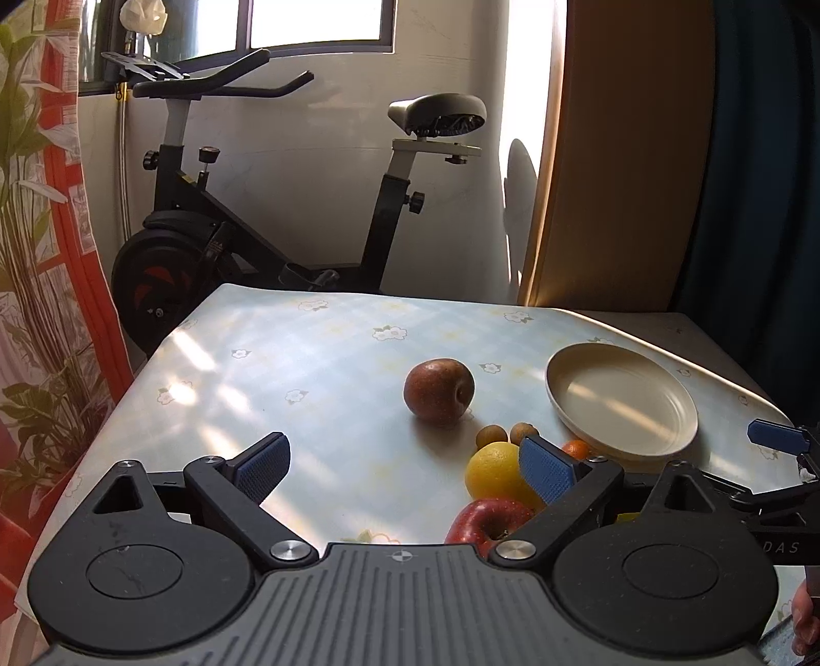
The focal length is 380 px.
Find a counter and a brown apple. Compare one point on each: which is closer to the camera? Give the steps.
Counter: at (308, 359), depth ≈ 43.5 cm
Brown apple: at (438, 391), depth ≈ 32.8 cm
Compare the depths: 32.8 < 43.5
Closer to the camera: brown apple
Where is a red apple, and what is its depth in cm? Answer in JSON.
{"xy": [487, 518], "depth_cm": 21.3}
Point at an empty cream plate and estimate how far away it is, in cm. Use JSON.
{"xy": [623, 400], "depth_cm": 38.6}
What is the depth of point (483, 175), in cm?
94.5
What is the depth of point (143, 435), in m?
0.307
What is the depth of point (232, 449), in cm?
31.0
